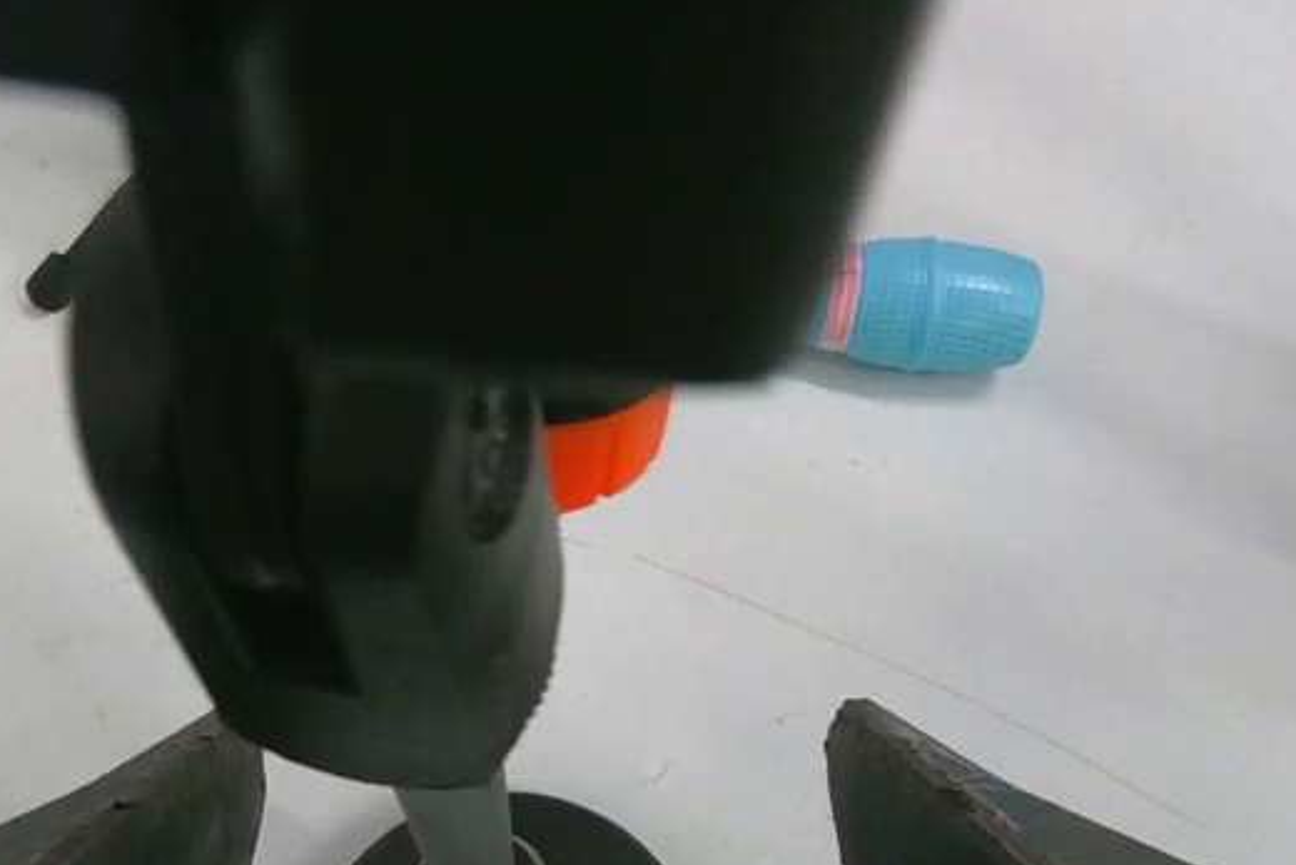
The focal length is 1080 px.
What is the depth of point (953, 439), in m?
0.372
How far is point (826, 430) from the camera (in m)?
0.374
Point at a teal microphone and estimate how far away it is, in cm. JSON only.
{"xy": [933, 300], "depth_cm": 35.2}
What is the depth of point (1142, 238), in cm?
41.3
